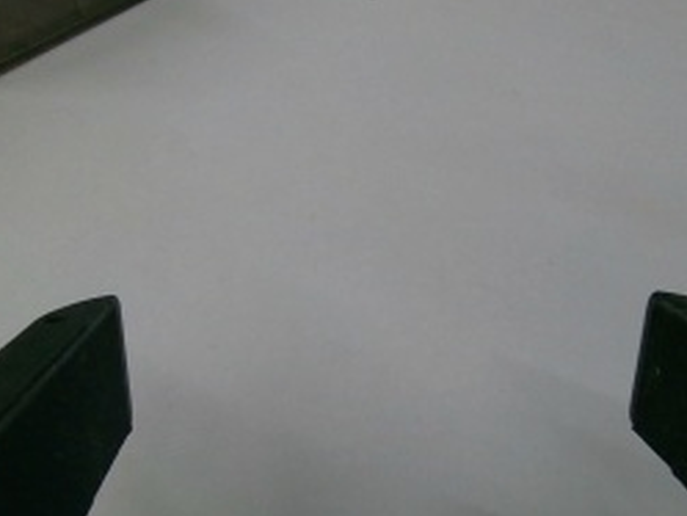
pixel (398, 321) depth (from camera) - 154 millimetres
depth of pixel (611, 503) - 122 millimetres
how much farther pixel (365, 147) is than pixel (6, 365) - 139 millimetres
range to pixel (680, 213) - 190 millimetres
